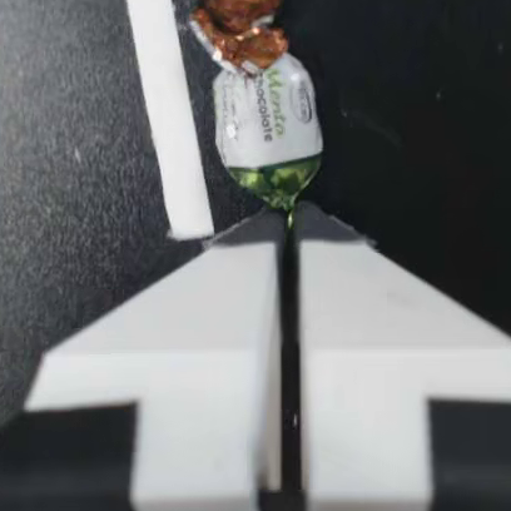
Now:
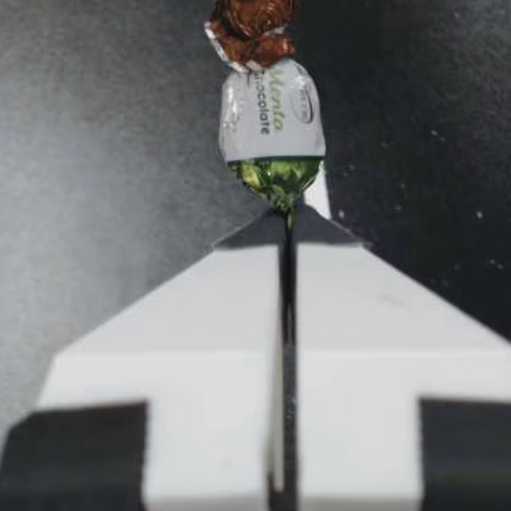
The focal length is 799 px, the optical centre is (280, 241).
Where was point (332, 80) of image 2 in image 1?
out of view
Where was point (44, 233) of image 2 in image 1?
out of view
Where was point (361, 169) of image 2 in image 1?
out of view
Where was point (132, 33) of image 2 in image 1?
out of view
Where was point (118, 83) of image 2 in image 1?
out of view
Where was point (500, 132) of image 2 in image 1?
out of view
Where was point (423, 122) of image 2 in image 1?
out of view
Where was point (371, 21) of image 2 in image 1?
out of view
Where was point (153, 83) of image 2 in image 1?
out of view
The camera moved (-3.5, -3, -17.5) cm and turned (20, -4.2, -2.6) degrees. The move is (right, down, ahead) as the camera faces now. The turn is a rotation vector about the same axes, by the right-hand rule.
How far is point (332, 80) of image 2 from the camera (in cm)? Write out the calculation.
In image 1: out of view, so can't triangulate
Depth ~ 34.5 cm
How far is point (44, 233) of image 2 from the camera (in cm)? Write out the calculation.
In image 1: out of view, so can't triangulate
Depth ~ 35.4 cm
